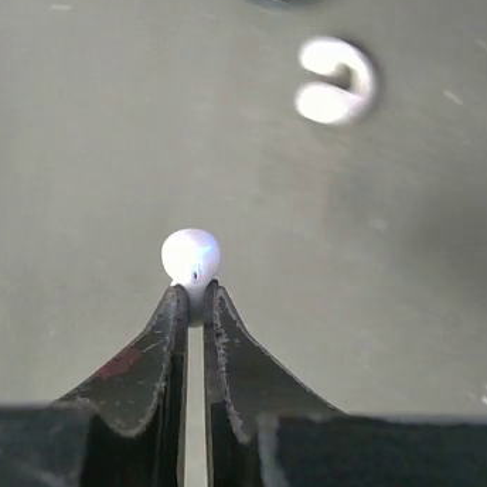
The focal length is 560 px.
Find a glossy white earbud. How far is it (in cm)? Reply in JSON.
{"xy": [324, 104], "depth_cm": 18.7}
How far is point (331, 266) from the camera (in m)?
0.208
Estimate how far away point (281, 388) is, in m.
0.082
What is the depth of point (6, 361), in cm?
38.1
